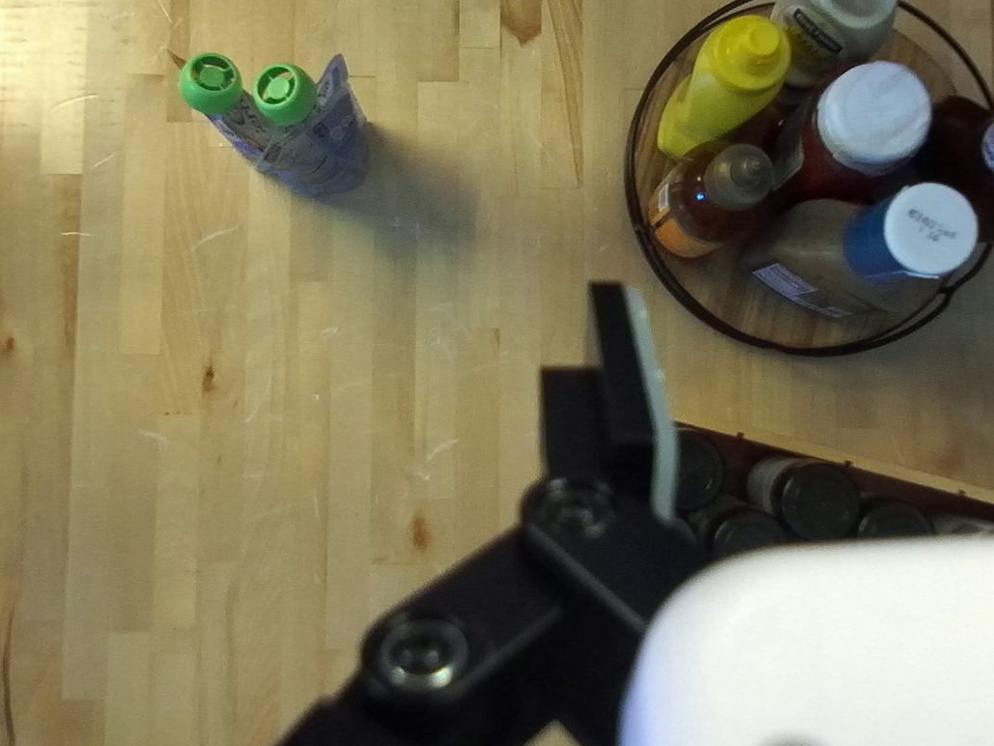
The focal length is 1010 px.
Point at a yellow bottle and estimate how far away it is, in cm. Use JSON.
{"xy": [741, 61], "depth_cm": 52.2}
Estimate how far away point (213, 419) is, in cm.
67.3
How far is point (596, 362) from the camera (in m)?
0.14
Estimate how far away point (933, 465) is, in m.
0.68
